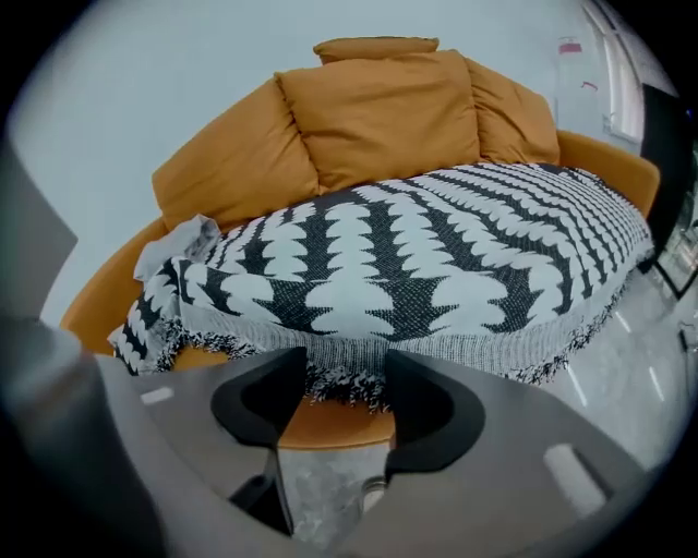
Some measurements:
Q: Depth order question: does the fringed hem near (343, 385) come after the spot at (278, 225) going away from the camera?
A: No.
